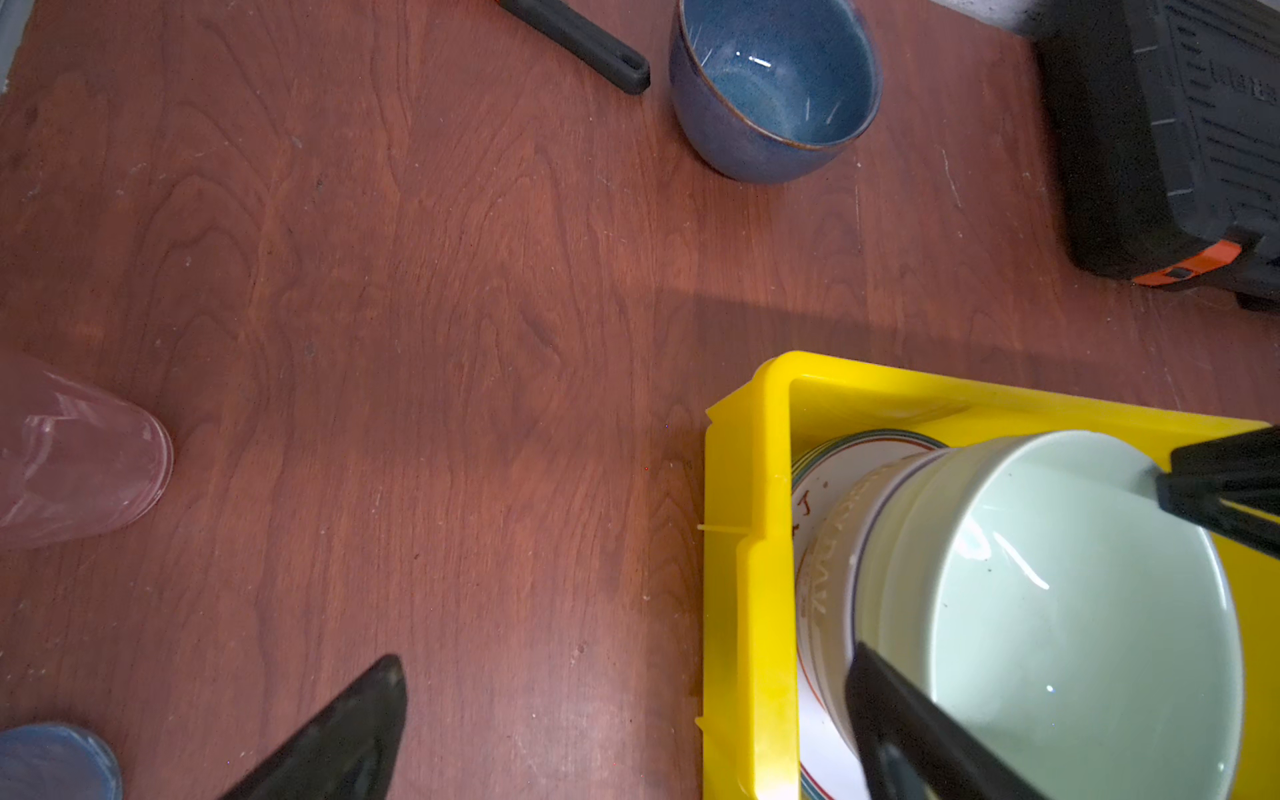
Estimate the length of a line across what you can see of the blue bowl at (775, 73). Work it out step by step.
Actual span: about 14.1 cm
Edge pixels: (672, 91), (880, 91)
Span in the image = 880 - 672 = 208 px
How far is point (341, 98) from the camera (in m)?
0.270
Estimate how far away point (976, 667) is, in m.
0.195
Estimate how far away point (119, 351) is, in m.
0.220
